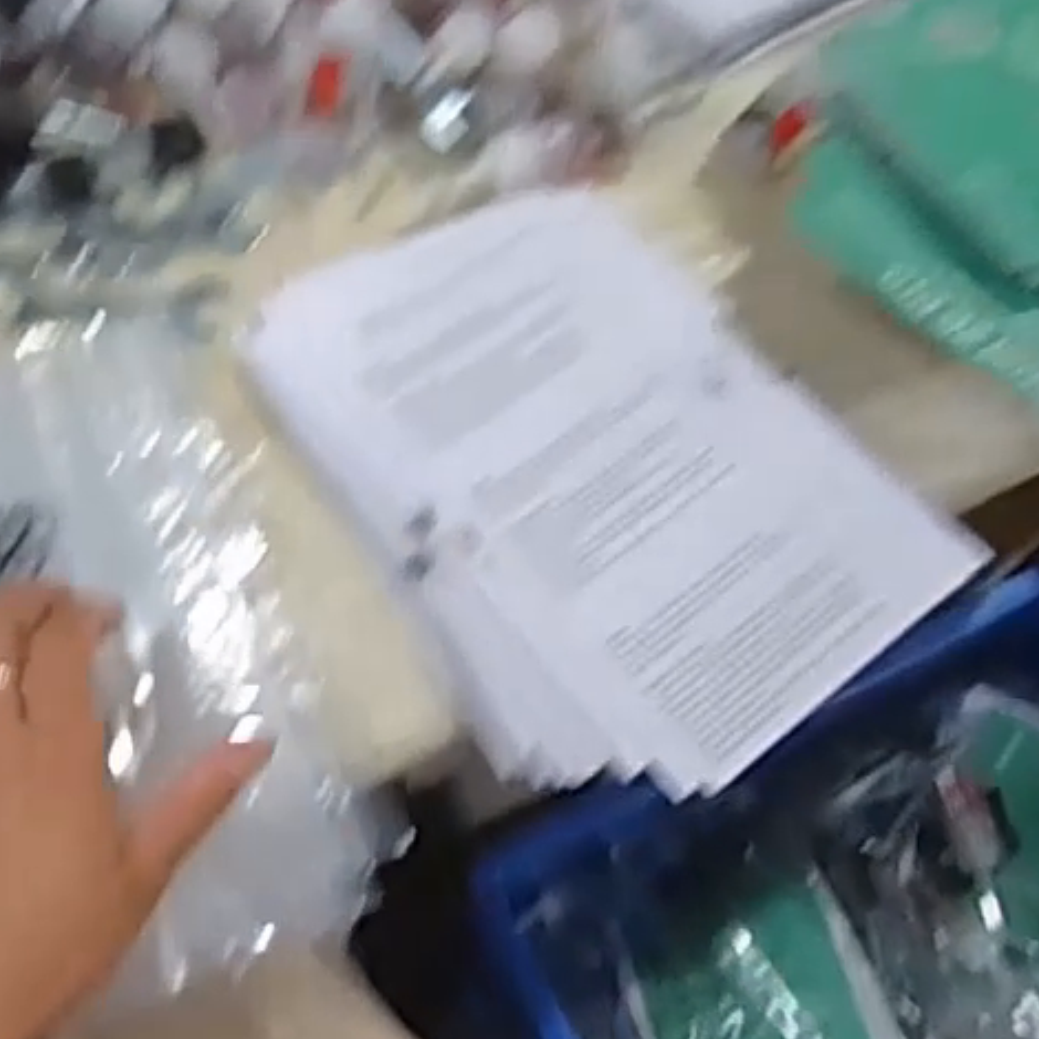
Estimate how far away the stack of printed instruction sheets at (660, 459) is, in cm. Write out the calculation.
Endpoints: (302, 276), (731, 784)
True span ≈ 25.4 cm
Span in pixels = √((731 - 302)² + (784 - 276)²) = 665 px
Focal length ≈ 1270 px
Depth = focal length · true span / span in pixels = 1270 · 25.4 / 665 = 48.5 cm
